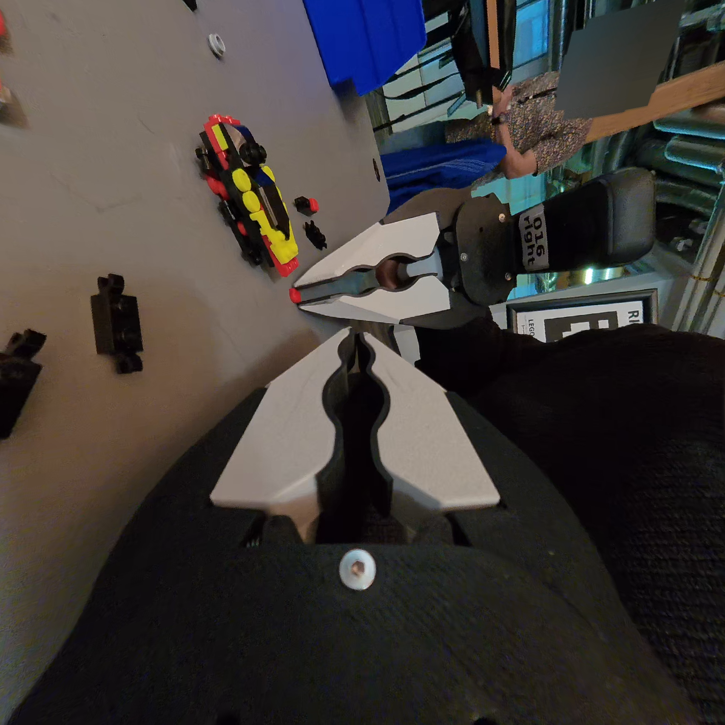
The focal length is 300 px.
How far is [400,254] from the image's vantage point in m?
0.193

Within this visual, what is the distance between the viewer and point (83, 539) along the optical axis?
7.3 centimetres

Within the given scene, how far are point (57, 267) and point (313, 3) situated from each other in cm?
37.3

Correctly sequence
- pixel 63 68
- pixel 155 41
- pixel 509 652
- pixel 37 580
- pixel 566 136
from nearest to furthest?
pixel 509 652, pixel 37 580, pixel 63 68, pixel 155 41, pixel 566 136

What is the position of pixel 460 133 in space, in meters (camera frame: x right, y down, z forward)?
(0.558, -1.298, 1.724)

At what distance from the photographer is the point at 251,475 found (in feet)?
0.228

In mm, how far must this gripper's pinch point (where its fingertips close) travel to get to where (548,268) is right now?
134

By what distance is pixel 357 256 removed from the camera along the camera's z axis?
18.2cm

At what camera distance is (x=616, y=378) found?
0.859ft

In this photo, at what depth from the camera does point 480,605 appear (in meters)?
0.046

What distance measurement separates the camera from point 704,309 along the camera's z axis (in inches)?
88.37

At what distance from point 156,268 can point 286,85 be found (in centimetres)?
20.9

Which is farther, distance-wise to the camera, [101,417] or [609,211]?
[609,211]

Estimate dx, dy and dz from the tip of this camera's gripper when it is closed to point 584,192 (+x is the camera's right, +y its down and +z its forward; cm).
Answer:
(11.2, -7.2, 0.1)

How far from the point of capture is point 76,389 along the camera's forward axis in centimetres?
7.7

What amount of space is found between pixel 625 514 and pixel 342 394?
18.7cm

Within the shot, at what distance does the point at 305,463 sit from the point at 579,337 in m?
0.393

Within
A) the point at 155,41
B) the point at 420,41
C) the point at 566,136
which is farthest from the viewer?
the point at 566,136

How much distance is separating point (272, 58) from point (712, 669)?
0.399 m

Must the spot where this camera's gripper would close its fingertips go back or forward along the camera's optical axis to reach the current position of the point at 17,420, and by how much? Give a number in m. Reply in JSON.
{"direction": "back", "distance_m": 0.087}

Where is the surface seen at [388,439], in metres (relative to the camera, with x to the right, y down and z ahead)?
(0.007, 0.020, 0.079)

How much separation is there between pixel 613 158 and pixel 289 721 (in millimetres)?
4426

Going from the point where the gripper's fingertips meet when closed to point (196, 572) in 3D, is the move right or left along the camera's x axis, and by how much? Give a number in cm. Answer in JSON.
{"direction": "left", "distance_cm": 2.7}

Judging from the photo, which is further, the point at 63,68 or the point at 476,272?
the point at 476,272

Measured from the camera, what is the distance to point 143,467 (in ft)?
0.290

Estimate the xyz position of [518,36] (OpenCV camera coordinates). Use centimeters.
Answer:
(214.2, -447.3, 417.3)

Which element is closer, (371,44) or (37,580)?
(37,580)
